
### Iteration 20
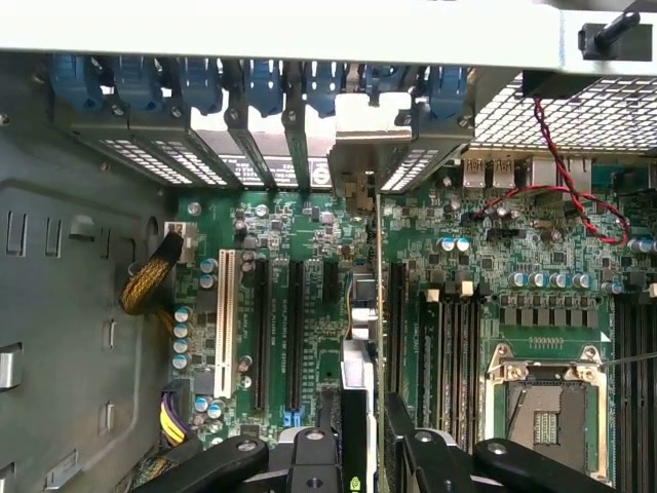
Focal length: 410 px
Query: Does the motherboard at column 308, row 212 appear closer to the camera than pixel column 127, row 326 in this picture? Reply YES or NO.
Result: NO
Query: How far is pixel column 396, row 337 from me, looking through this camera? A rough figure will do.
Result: 0.25 metres
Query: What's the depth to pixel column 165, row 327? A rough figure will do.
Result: 0.25 metres
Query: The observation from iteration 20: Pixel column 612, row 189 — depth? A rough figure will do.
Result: 0.25 metres
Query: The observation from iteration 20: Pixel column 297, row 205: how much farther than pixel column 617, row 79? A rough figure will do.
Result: 0.11 metres

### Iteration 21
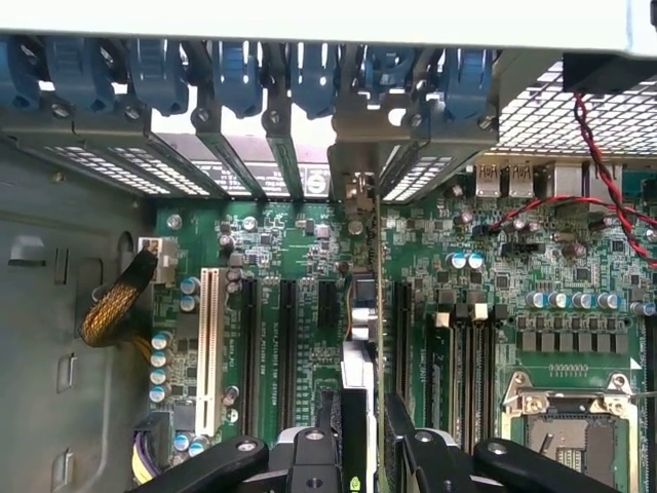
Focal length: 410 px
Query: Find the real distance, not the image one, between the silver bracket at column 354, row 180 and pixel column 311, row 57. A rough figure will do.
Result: 0.08 metres

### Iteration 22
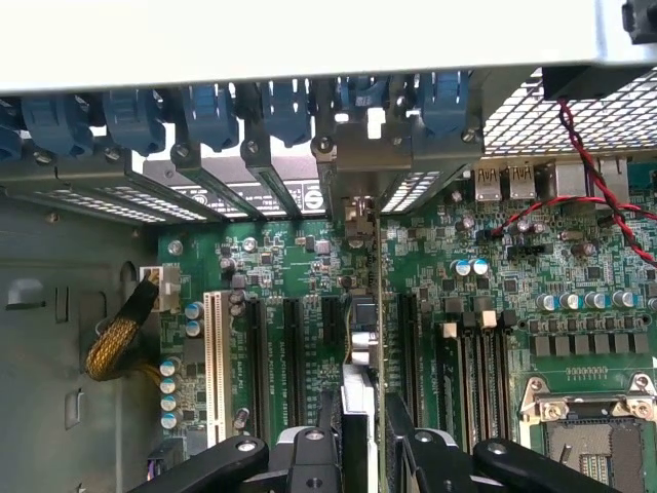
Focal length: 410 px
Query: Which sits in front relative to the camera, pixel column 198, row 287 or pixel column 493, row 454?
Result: pixel column 493, row 454
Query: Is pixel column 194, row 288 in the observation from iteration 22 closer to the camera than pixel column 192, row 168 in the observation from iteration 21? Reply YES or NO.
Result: NO
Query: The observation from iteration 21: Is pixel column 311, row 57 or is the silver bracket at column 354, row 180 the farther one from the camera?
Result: the silver bracket at column 354, row 180
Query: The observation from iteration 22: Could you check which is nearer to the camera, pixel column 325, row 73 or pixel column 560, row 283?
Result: pixel column 325, row 73
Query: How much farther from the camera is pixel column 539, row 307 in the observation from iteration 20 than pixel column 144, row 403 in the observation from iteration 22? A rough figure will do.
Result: 0.04 metres
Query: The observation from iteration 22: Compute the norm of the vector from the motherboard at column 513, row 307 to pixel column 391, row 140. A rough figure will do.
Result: 0.15 metres
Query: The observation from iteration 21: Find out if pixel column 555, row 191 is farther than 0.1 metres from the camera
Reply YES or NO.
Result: YES
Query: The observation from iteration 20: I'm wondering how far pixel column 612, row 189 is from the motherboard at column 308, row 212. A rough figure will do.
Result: 0.19 metres
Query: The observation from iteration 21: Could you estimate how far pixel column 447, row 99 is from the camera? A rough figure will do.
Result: 0.11 metres
